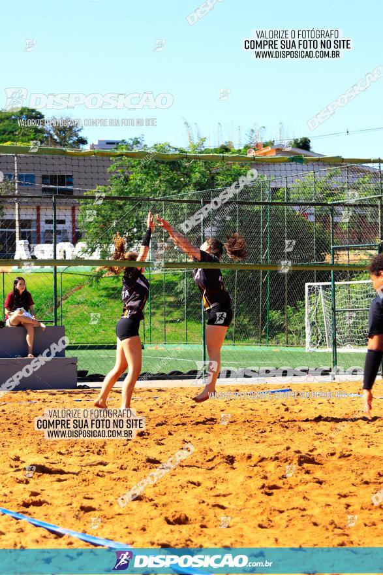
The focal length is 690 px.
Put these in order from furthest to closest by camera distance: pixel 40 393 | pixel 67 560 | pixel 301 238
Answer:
pixel 301 238, pixel 40 393, pixel 67 560

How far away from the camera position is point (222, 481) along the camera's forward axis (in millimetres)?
5164

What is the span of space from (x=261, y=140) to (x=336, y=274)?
94.9 feet

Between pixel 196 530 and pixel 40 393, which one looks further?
pixel 40 393

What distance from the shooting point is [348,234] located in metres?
20.9

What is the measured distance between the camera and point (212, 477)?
527 cm

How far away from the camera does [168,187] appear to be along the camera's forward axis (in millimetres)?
24766

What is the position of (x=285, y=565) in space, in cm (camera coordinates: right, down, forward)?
(49, 145, 359)

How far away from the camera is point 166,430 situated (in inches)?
278

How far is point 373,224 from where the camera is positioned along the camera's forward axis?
2153cm

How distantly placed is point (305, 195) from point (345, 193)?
136 centimetres

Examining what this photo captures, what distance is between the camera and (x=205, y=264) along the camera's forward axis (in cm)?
782

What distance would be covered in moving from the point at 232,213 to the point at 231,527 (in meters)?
16.0

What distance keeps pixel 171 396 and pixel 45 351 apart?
253 cm

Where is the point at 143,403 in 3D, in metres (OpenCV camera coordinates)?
(-0.63, 1.53, 9.07)

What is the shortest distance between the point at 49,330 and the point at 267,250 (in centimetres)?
918

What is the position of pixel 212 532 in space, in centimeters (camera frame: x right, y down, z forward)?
(12, 143, 404)

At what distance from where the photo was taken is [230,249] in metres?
8.51

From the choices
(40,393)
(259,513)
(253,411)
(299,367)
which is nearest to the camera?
(259,513)

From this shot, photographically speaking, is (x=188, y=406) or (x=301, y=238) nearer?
(x=188, y=406)

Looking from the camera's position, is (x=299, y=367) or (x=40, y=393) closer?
(x=40, y=393)

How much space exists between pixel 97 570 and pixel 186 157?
6.79 meters

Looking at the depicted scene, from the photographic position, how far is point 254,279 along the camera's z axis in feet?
65.9
